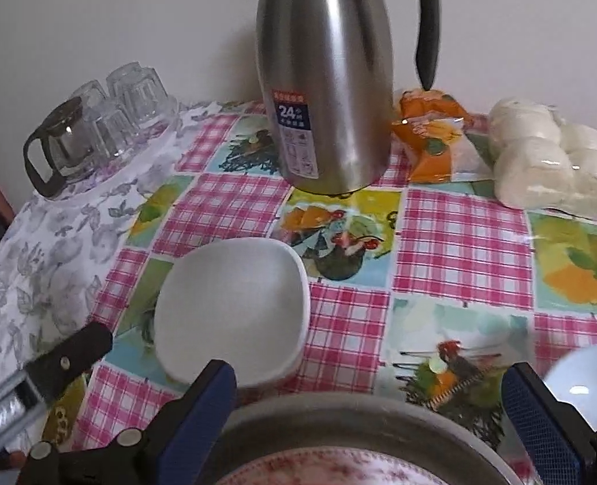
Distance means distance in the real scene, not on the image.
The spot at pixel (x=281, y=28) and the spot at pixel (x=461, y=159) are 21.1 centimetres apart.
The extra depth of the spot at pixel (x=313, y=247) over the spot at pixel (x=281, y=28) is 6.9 centimetres.
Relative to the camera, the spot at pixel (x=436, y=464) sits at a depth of 14.8 centimetres.
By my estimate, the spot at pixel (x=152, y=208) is 39.5 centimetres from the camera.
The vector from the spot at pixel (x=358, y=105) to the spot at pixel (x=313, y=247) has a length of 13.2 centimetres.
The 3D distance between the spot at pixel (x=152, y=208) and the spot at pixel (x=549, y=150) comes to 42.4 centimetres.
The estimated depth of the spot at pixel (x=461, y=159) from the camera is 31.9 centimetres.
